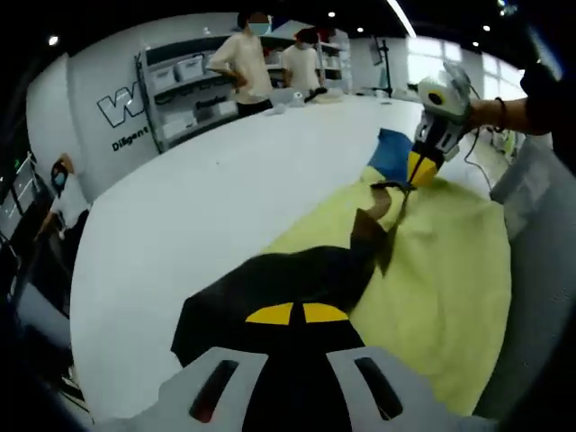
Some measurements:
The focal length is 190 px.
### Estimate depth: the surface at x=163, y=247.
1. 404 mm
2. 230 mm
2.

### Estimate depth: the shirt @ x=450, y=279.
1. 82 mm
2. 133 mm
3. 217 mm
2.

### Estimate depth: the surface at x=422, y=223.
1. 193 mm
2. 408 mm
1.

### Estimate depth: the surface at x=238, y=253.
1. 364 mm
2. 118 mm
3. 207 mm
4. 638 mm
3.

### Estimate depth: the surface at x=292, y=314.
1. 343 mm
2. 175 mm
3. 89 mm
3.

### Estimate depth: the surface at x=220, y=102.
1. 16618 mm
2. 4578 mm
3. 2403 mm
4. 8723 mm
3.

